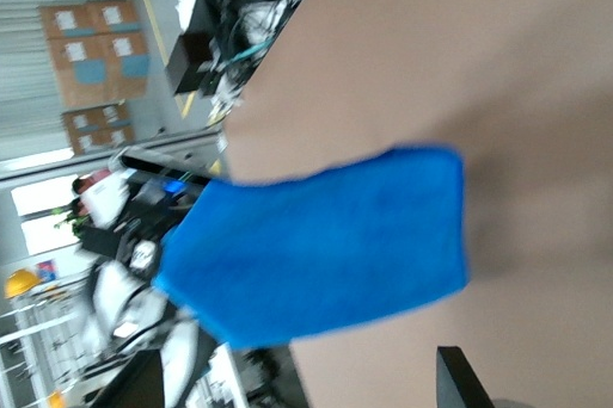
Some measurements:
How far is the towel at (328, 252) from where the picture was taken, in inches?
Around 13.1 in
Is the towel at (328, 252) left or right of the gripper, and by how much, in inches?
0.4 in to the right
